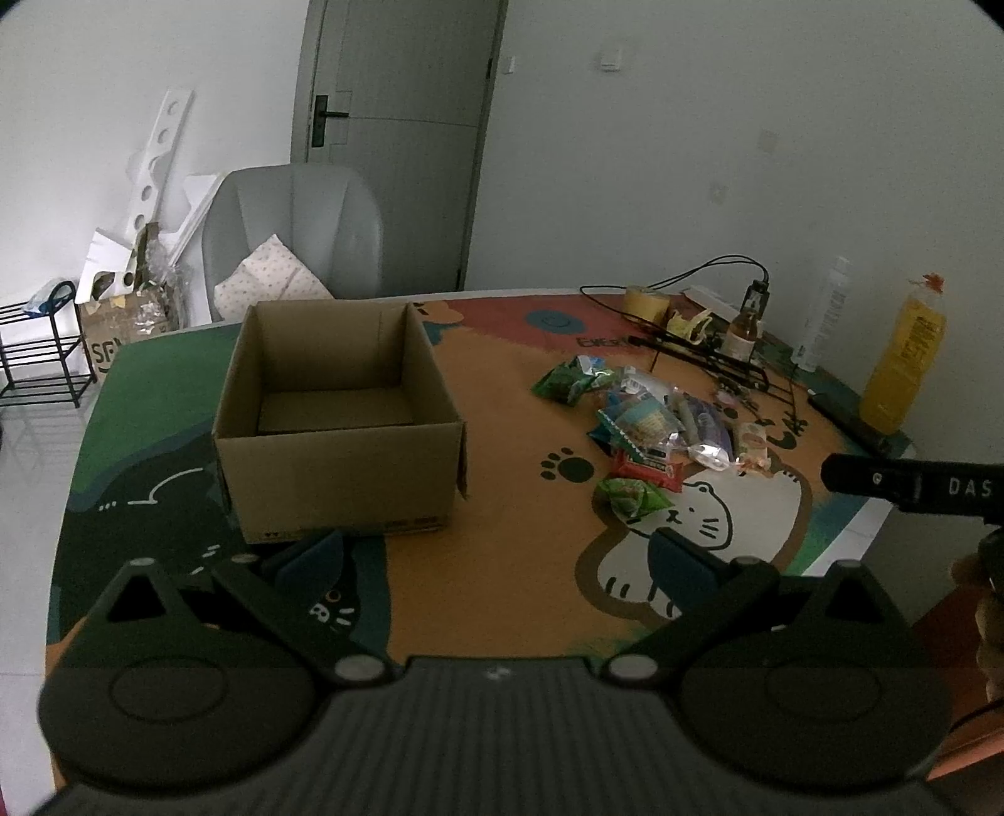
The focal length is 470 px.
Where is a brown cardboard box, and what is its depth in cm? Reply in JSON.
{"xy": [329, 454], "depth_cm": 26.3}
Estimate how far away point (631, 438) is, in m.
0.427
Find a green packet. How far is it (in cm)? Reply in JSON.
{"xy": [632, 499], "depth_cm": 37.2}
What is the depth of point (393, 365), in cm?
46.1
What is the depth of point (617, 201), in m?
1.303
